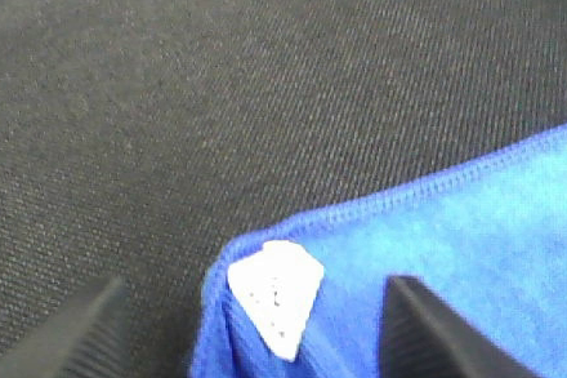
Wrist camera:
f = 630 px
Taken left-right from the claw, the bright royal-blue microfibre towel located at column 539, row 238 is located 83 mm right.
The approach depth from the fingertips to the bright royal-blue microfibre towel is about 59 mm.
